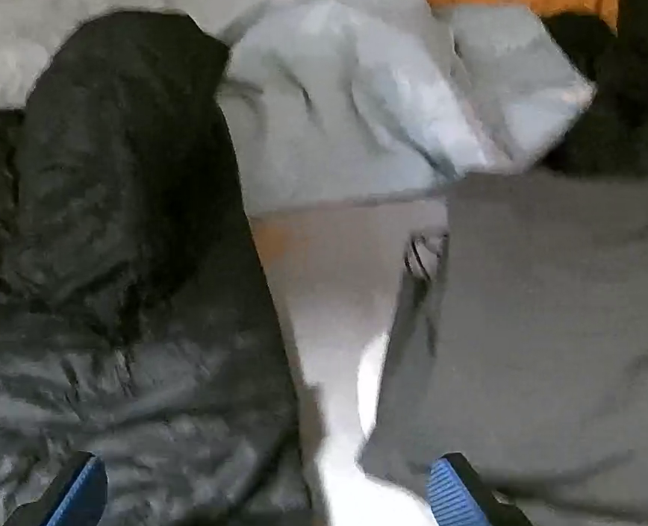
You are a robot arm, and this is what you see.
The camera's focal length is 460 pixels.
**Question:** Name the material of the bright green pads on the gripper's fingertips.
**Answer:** The pads are blue, not green; material unclear.

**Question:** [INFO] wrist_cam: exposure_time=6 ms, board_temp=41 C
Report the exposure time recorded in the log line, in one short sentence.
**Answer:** The exposure time recorded is 6 ms.

**Question:** Find the distance between the point at column 31, row 426 and the camera. Report lengths in inches. No need to be exact.
**Answer:** 7 inches

**Question:** the depth at the grey folded garment at column 614, row 351, in inches? No need to be exact.
**Answer:** 6 inches

**Question:** How far away does the spot at column 347, row 471 sit from the point where this was shot, in inches? No need to be exact.
**Answer:** 8 inches

**Question:** Which one is more distant from the lens: the spot at column 318, row 447 or the spot at column 325, row 82?
**Answer:** the spot at column 325, row 82

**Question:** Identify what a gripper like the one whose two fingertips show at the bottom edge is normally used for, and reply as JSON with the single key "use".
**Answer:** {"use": "grasping and holding objects"}

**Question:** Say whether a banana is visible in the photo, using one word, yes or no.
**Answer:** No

